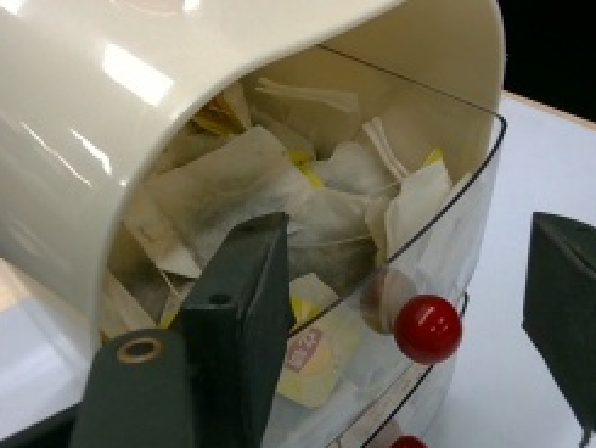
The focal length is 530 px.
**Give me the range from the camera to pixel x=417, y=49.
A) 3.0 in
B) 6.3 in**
B) 6.3 in

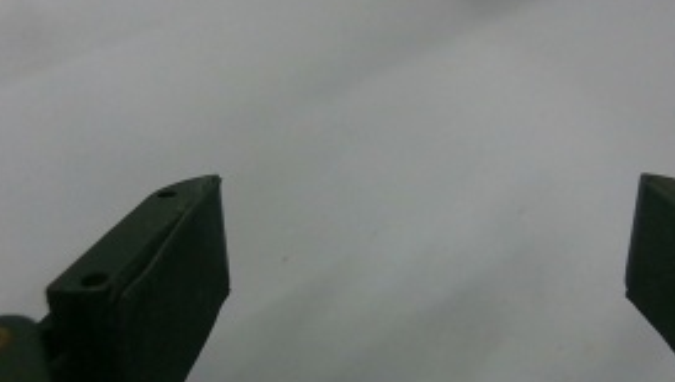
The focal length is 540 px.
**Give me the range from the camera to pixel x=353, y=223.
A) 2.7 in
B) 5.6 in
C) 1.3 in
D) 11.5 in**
B) 5.6 in

